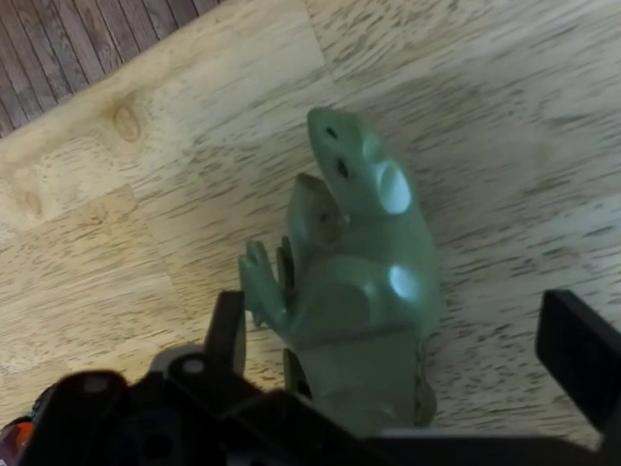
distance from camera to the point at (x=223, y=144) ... 21.1 cm.
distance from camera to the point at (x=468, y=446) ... 9.4 cm.
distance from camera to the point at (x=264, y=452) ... 8.6 cm.
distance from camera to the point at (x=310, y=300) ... 15.5 cm.
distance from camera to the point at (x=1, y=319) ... 28.0 cm.
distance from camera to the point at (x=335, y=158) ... 15.0 cm.
